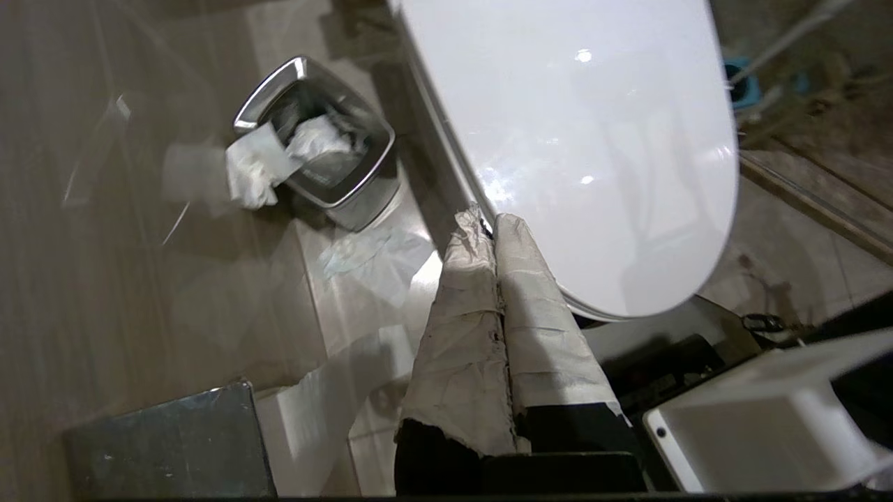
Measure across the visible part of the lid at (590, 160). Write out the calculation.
True size ≈ 35.8 cm
Edges: (459, 160), (739, 160)
Size in pixels = 739 - 459 = 280 px
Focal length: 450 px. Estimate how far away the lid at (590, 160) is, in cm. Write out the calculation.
Depth = focal length · true size / size in pixels = 450 · 35.8 / 280 = 57.5 cm
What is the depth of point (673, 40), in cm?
58.3
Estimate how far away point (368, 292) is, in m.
0.99
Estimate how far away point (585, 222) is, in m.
0.56
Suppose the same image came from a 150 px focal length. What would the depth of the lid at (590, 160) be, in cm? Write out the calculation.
Depth = focal length · true size / size in pixels = 150 · 35.8 / 280 = 19.2 cm
